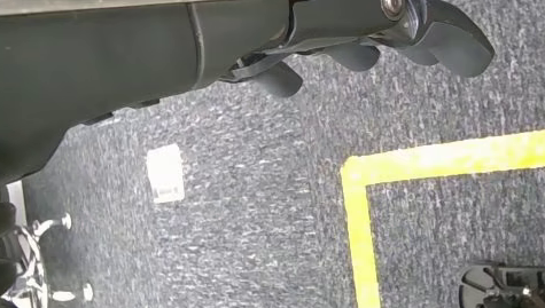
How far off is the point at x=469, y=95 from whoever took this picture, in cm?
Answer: Looks like 58.2 cm.
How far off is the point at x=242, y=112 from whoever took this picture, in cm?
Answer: Looks like 84.9 cm.
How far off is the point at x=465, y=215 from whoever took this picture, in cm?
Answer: Looks like 59.2 cm.
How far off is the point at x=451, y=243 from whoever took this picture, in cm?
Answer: Looks like 60.7 cm.
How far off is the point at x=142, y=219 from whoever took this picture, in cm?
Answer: Looks like 105.3 cm.
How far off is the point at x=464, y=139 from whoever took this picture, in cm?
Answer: Looks like 58.9 cm.
